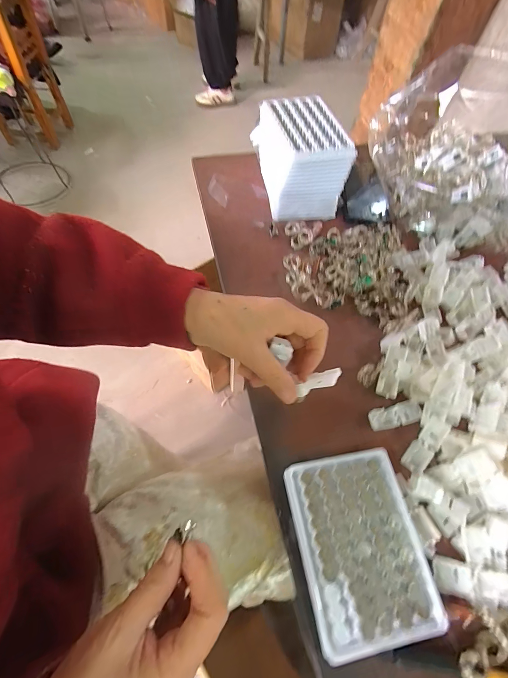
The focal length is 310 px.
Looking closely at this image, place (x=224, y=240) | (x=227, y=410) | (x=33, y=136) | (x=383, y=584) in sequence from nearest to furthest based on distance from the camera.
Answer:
1. (x=383, y=584)
2. (x=224, y=240)
3. (x=227, y=410)
4. (x=33, y=136)

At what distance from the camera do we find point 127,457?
0.397 meters

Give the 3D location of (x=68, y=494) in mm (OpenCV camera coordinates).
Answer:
(-183, 154, 309)

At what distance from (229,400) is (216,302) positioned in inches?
32.95

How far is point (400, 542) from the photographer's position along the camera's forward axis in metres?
0.259

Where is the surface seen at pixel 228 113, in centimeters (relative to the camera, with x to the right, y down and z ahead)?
(-16.5, -146.7, 202.6)

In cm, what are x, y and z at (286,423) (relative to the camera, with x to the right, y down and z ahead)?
(3.3, 8.5, 31.6)

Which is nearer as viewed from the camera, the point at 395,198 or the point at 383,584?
the point at 383,584

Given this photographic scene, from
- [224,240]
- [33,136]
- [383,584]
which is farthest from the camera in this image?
[33,136]

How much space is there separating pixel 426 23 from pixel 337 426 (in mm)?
1205

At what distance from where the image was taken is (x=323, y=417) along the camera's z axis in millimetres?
321

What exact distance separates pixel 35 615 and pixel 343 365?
0.344 metres

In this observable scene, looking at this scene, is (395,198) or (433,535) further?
(395,198)

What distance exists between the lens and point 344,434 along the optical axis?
0.318 metres

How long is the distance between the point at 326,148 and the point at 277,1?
2550 mm

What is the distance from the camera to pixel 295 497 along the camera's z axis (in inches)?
10.65

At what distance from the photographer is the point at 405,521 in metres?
0.268

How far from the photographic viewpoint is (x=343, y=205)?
0.459 meters

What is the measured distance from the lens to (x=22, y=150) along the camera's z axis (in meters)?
1.602

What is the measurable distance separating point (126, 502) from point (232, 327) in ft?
0.791

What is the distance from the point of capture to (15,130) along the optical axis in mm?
1637

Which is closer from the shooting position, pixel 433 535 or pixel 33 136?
pixel 433 535

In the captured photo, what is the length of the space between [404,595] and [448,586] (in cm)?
4.3
